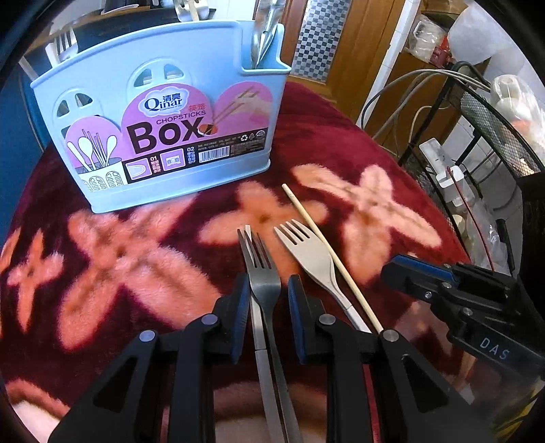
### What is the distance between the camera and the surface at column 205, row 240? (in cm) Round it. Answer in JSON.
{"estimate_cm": 15}

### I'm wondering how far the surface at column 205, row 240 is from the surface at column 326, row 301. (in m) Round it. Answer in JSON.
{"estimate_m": 0.09}

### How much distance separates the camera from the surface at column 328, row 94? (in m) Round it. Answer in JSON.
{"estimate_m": 1.23}

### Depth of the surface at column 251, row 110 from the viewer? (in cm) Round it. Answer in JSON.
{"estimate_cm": 14}

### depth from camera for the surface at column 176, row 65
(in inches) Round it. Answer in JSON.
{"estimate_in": 3}

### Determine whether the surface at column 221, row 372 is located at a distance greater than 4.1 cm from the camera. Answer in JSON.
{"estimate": true}

